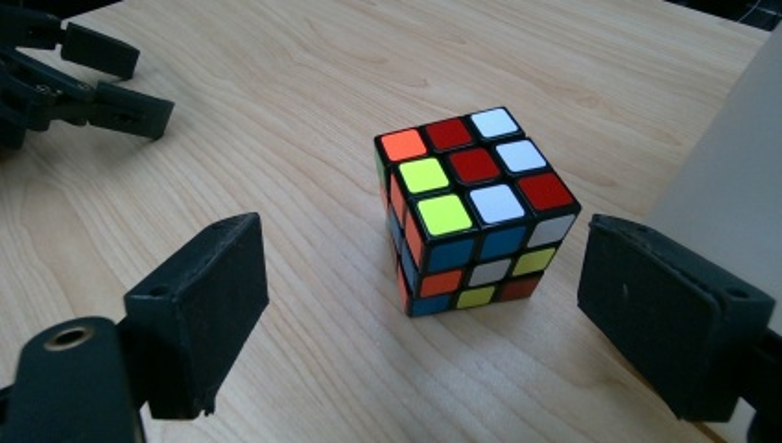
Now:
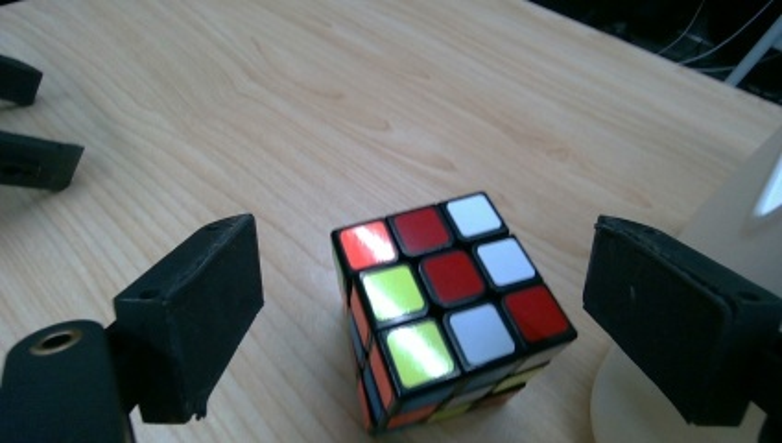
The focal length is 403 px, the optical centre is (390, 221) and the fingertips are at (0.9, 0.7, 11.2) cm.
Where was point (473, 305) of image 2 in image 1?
[490, 184]
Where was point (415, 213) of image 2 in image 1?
[444, 122]
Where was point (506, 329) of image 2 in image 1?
[518, 201]
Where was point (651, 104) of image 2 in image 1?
[689, 55]
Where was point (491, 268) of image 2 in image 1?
[507, 160]
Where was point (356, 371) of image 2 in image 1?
[396, 262]
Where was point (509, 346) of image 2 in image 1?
[520, 212]
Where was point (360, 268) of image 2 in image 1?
[397, 160]
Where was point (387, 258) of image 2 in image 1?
[420, 153]
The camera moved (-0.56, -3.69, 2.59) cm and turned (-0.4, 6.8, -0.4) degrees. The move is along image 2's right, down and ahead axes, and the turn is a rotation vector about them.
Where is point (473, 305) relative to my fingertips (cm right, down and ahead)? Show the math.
In image 1: (490, 184)
Lens distortion: small
With the camera's turn undone = (490, 184) rotated by (0.4, -6.8, 0.4) degrees = (441, 183)
Shift in y = 183 - 305 = -122 px
Pixels from centre = 183 - 221 = -38 px
Depth = (focal length * move down - pixels from centre * move ahead) / shift = (403 * (-3.69) - (-38) * 2.59) / (-122) = (-1487.07 - (-98.42)) / (-122) = -1388.65 / (-122) = 11.4 cm
Right of the camera = (x - centre x) * depth / focal length = (473 - 390) * 11.4 / 403 = 2.3 cm
Down from the camera = (y - centre y) * depth / focal length = (305 - 221) * 11.4 / 403 = 2.4 cm
Offset = (right, down, depth) - fingertips = (2.3, 2.4, 11.4) - (0.9, 0.7, 11.2) = (1.4, 1.7, 0.2) cm
Between the fingers? maybe
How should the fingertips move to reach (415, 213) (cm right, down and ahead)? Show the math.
In image 1: (444, 122)
Lens distortion: small
With the camera's turn undone = (444, 122) rotated by (0.4, -6.8, 0.4) degrees = (397, 120)
Shift in y = 120 - 213 = -93 px
Pixels from centre = 120 - 221 = -101 px
Depth = (focal length * move down - pixels from centre * move ahead) / shift = (403 * (-3.69) - (-101) * 2.59) / (-93) = (-1487.07 - (-261.59)) / (-93) = -1225.48 / (-93) = 13.2 cm
Right of the camera = (x - centre x) * depth / focal length = (415 - 390) * 13.2 / 403 = 0.8 cm
Down from the camera = (y - centre y) * depth / focal length = (213 - 221) * 13.2 / 403 = -0.3 cm
Offset = (right, down, depth) - fingertips = (0.8, -0.3, 13.2) - (0.9, 0.7, 11.2) = (-0.1, -1.0, 2.0) cm
Between the fingers? no
